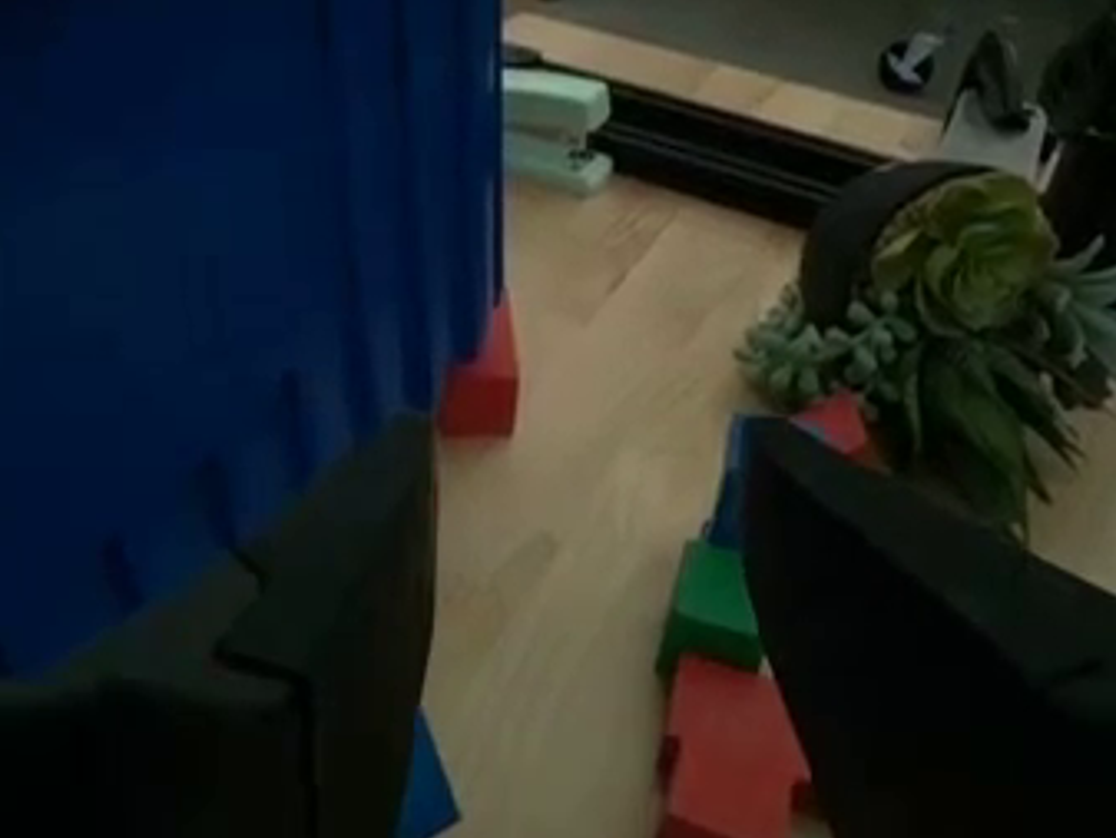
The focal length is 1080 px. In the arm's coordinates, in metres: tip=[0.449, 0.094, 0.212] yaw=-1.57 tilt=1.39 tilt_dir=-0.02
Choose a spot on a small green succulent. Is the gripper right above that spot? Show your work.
Small green succulent: pixel (958, 319)
Going straight down, the gripper lands: below the picture
Gap right in the picture ≈ 0.167 m
Gap up in the picture ≈ 0.240 m
Picture right, in the arm's axes = (cos(yaw), sin(yaw)) = (cos(-1.57), sin(-1.57)) = (0.001, -1.000)
Picture up, in the arm's axes = (-sin(yaw), cos(yaw)) = (1.000, 0.001)
Move = gap right × picture right + gap up × picture up = 0.167 × (0.001, -1.000) + 0.240 × (1.000, 0.001) = (0.240, -0.167) m
Target = tip + move = (0.449, 0.094) + (0.240, -0.167) = (0.689, -0.073) m
Length of the move = √(0.240² + (-0.167)²) = 0.292 m
Lined up (within 0.02 m)? 0.292 ≥ 0.02, so no
